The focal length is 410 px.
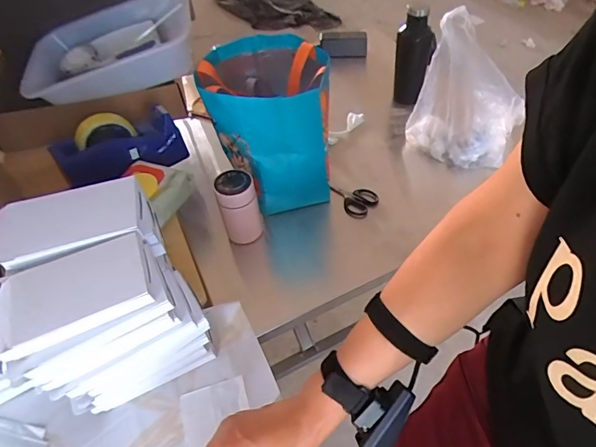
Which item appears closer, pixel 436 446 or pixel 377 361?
pixel 377 361

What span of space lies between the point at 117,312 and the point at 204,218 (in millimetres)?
432

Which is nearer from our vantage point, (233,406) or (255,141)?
(233,406)

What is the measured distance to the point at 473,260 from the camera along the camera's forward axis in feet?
1.143

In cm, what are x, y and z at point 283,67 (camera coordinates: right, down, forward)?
(-2.7, -30.7, 81.7)

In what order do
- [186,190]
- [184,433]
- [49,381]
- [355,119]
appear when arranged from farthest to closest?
[355,119], [186,190], [184,433], [49,381]

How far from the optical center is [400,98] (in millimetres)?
1013

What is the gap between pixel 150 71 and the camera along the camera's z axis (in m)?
0.881

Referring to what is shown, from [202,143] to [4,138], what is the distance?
0.382 meters

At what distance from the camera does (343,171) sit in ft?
2.805

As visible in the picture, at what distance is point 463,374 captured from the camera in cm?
49.2

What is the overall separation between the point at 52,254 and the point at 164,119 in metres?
0.397

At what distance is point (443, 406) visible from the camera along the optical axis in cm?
47.6

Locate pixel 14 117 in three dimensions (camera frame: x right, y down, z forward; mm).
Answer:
(-545, -205, 851)

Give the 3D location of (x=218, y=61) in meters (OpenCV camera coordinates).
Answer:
(-0.138, -0.282, 0.734)

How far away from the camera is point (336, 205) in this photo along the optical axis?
2.628ft

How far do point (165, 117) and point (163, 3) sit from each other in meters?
0.401

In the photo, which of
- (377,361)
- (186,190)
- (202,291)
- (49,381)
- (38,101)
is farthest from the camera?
(38,101)

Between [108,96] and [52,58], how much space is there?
197 mm

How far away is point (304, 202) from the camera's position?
2.617ft

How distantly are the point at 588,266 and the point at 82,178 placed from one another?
77.1cm

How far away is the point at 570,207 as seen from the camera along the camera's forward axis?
249 millimetres

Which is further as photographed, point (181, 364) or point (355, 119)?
point (355, 119)
